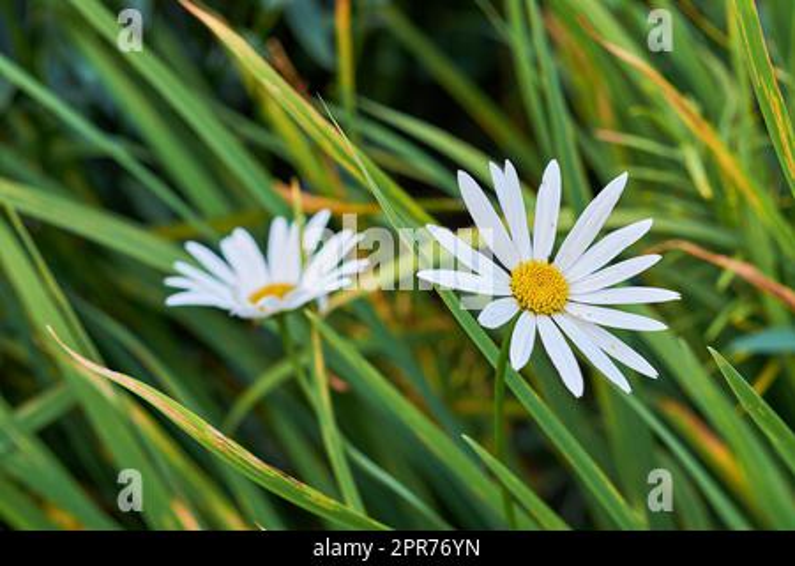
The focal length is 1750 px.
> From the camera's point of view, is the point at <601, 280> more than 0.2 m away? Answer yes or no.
Yes.
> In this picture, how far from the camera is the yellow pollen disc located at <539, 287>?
0.343 m.
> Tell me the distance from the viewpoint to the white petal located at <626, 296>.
0.347 m.
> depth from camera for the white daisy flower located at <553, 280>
0.344 m.
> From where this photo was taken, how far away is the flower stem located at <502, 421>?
0.364 m.
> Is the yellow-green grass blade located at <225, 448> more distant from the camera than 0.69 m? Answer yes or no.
No.
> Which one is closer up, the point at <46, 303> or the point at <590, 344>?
The point at <590, 344>.
